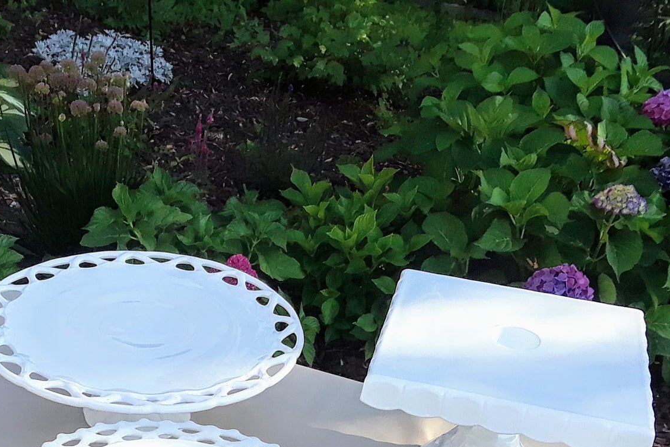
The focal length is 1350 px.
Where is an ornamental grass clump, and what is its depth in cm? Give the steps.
Position in the image: (75, 145)
Opposite edges: (56, 251), (92, 53)
Span in the image = sqrt((92 - 56)^2 + (251 - 53)^2) = 201 px
Real span ≈ 33.0 cm
Depth = focal length * real span / span in the image = 1350 * 33.0 / 201 = 221.6 cm
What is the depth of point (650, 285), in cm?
206.8
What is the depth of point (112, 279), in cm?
138.7
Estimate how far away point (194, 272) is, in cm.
140.5
